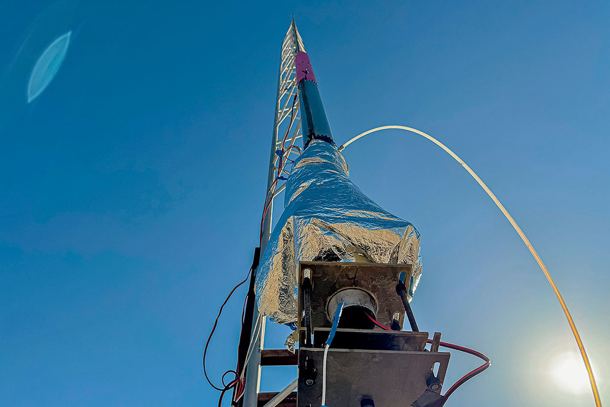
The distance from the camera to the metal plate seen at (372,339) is 85.6 cm.
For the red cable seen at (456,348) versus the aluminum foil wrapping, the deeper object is the aluminum foil wrapping.
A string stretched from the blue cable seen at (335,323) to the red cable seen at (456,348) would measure 25.4 cm.
